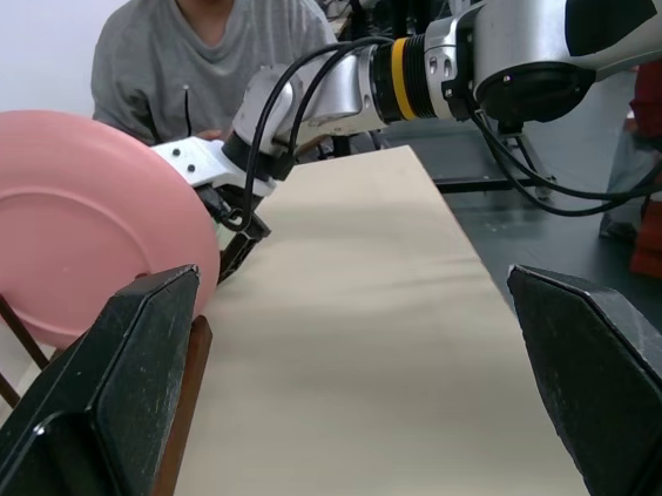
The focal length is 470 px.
Input: What's the depth to point (522, 27)?
(a) 28.7 centimeters
(b) 55.8 centimeters
Output: a
Input: Tell me whether point (248, 305) is closer to the camera than point (592, 311).
(a) Yes
(b) No
Output: b
Input: which one closer to camera, point (382, 286) or point (148, 69)?
(a) point (382, 286)
(b) point (148, 69)
Output: a
Input: How far does point (477, 107) sit from point (382, 286)?
(a) 24.2 centimeters
(b) 10.6 centimeters
(c) 36.6 centimeters
(d) 16.0 centimeters
Output: d
Input: point (477, 107) further from lens than point (168, 428)
(a) Yes
(b) No
Output: a
